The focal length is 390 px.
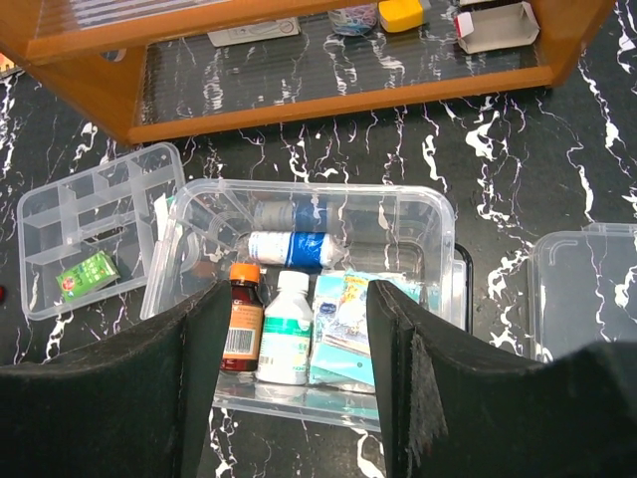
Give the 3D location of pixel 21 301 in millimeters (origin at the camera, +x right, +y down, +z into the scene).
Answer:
(-345, 68, 448)

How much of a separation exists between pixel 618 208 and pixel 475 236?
0.443ft

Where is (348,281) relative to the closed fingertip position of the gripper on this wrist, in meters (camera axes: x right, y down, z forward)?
(0.035, 0.018, 0.206)

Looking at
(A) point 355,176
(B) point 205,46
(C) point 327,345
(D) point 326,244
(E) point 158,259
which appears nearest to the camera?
(E) point 158,259

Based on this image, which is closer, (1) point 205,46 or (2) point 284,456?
(2) point 284,456

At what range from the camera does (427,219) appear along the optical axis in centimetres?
30.5

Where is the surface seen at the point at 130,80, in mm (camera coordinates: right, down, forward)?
(-230, -198, 473)

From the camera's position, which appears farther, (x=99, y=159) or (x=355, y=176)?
(x=99, y=159)

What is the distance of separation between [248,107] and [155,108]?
124 millimetres

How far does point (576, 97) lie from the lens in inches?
15.85

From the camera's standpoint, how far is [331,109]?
0.42 meters

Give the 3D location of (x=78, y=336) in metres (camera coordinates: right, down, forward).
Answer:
(-0.264, 0.102, 0.424)

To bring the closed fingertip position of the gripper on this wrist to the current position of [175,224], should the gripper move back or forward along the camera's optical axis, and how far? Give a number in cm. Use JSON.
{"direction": "forward", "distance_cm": 15.5}

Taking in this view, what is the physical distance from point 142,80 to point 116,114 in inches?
3.41

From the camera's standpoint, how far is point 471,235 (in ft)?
1.26

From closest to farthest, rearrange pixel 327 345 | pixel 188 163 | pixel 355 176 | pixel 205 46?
pixel 327 345
pixel 355 176
pixel 188 163
pixel 205 46

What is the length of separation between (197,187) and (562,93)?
383 mm

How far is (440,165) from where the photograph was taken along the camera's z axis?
40.8 cm

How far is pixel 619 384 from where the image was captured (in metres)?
0.03

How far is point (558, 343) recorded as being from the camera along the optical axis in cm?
34.4

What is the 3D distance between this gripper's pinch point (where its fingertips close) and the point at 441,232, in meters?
0.15

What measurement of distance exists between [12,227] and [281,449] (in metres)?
0.42

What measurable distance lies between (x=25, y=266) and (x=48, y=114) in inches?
8.58

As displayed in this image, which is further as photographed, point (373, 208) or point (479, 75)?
point (479, 75)

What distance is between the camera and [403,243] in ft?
1.27

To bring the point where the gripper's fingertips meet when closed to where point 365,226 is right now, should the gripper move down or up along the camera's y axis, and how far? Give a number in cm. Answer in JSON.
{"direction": "up", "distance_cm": 3.1}

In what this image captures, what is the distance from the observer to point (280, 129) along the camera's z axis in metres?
0.45
